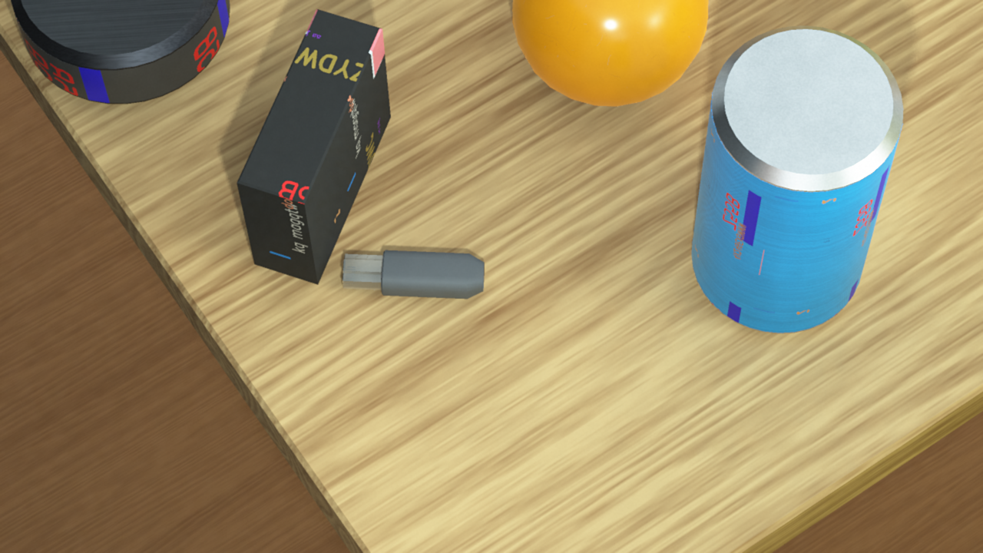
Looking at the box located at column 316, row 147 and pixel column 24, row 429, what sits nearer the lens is the box located at column 316, row 147.
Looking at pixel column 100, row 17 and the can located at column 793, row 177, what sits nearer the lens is the can located at column 793, row 177.
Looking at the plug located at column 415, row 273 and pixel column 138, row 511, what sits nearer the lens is the plug located at column 415, row 273.
